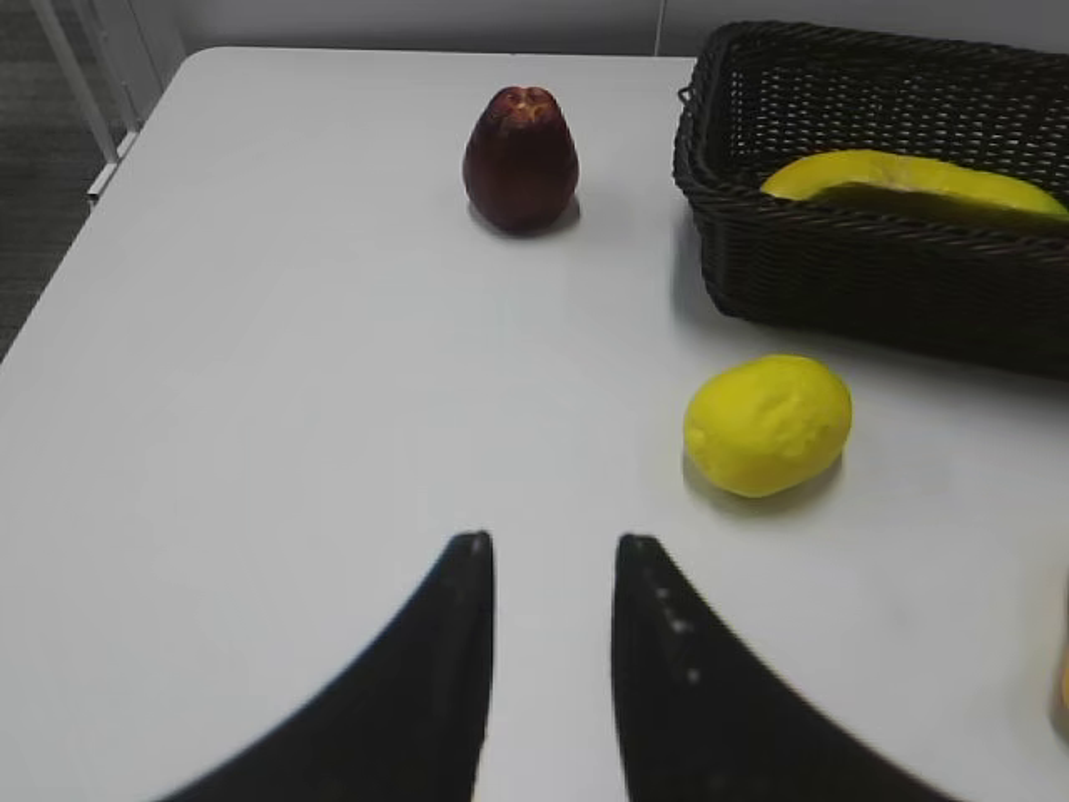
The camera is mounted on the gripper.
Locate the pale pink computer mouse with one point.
Pale pink computer mouse not found
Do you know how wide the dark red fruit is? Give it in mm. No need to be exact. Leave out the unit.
67
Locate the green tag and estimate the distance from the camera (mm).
Not visible
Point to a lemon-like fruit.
<767, 421>
